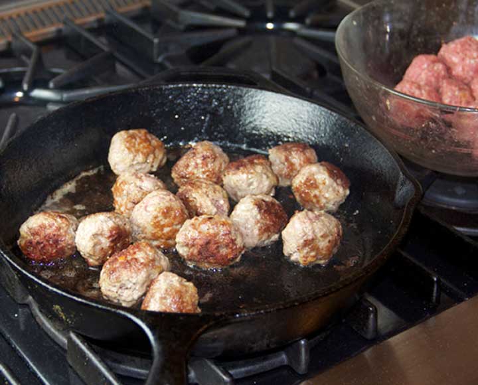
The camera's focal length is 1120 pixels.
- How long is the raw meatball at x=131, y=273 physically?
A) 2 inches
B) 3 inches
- A)
